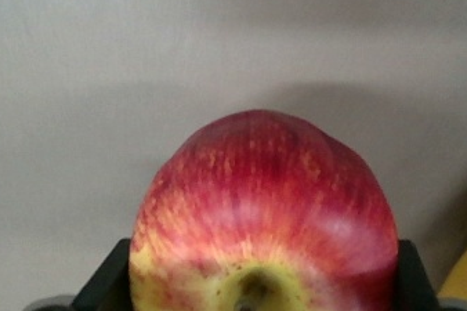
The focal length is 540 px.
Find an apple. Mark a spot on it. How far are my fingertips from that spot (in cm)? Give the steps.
Where the fingertips would meet: at (265, 279), depth ≈ 16.4 cm
Apple: at (264, 253), depth ≈ 12.7 cm
Forward = object depth - fingertip depth = 12.7 - 16.4 = -3.7 cm
Right of the fingertips ≈ 0.2 cm
Down from the fingertips ≈ -2.0 cm
Straight-line distance = √(forward² + right² + down²) = √((-3.7)² + 0.2² + (-2.0)²) = 4.2 cm
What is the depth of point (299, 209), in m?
0.13
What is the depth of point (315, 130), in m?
0.15
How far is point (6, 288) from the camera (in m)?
0.23
